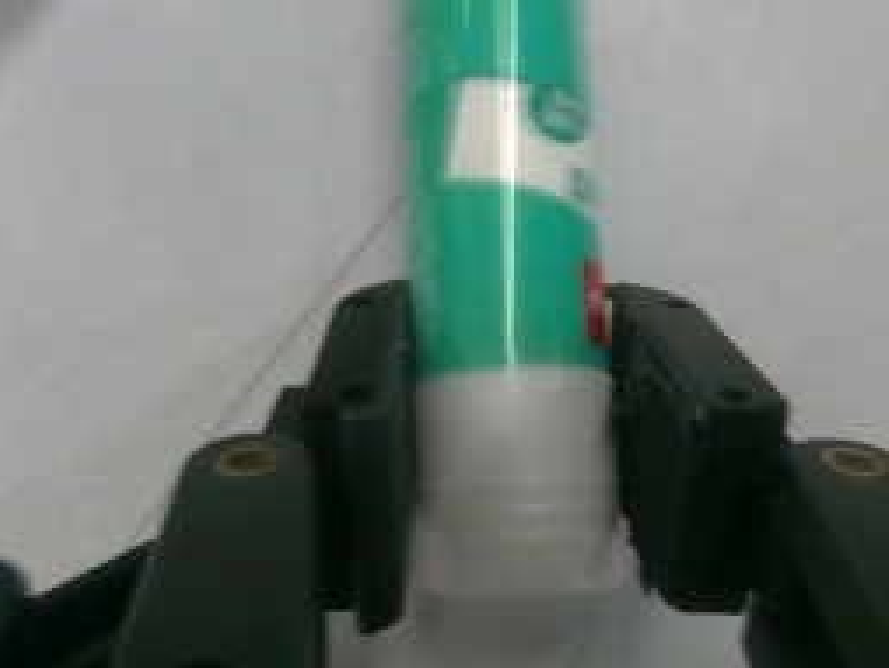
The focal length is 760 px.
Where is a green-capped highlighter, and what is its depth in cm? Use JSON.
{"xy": [516, 466], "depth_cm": 8.6}
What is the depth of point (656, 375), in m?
0.084
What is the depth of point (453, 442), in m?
0.088
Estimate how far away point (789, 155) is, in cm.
11.9
